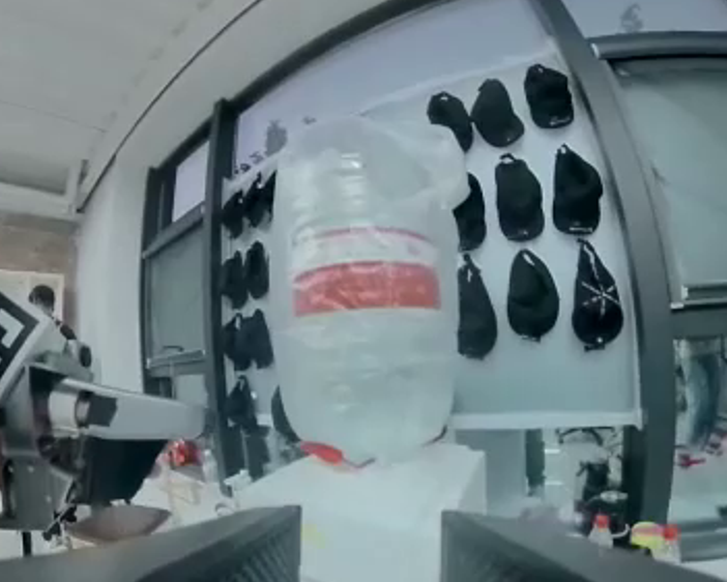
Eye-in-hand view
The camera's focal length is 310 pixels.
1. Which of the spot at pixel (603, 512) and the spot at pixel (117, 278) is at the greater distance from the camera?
The more distant is the spot at pixel (117, 278).
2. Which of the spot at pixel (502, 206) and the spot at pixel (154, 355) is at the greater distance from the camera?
The more distant is the spot at pixel (154, 355).
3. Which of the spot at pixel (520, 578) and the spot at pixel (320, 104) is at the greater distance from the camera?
The more distant is the spot at pixel (320, 104).
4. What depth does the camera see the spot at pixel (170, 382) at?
The depth is 1.79 meters.
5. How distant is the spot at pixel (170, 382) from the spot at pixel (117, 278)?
The distance is about 0.85 meters.
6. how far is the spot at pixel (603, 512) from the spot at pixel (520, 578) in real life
Somewhere around 0.83 meters.
